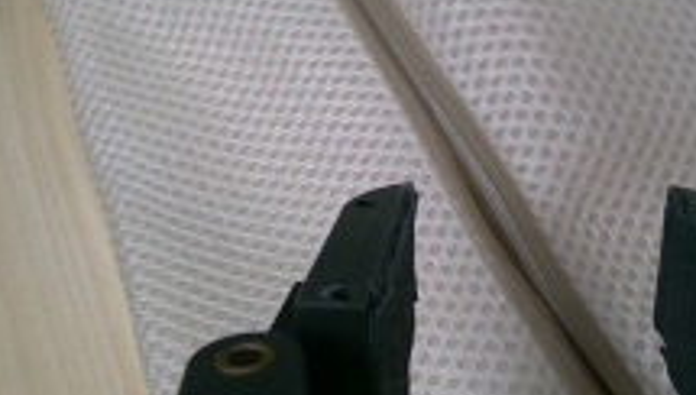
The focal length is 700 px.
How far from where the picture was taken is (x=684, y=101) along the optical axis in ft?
0.496

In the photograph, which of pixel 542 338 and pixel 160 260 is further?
pixel 160 260

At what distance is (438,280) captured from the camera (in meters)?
0.156

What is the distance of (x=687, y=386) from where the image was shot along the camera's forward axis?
84 millimetres

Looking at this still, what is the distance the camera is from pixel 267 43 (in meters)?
0.191

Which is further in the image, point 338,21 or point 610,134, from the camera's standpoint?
point 338,21

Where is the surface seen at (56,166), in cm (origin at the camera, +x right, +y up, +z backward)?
(-7.6, 0.8, -20.3)

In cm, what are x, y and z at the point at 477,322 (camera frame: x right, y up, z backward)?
(2.8, -2.7, -15.1)

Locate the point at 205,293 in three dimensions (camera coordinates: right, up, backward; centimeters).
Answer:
(-3.3, -2.3, -17.7)

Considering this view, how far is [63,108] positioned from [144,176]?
3.6cm

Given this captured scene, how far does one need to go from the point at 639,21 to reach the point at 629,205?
0.047 meters

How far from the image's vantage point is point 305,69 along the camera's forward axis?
0.604 ft

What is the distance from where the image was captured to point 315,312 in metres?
0.073

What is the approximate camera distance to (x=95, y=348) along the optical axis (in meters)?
0.182

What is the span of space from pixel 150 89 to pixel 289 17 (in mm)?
43

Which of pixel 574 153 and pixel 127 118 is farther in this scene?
pixel 127 118

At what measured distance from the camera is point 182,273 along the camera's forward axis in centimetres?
18.1

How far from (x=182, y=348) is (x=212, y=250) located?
0.078ft

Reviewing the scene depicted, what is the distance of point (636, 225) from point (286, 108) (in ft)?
0.298

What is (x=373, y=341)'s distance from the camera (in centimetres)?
7.4
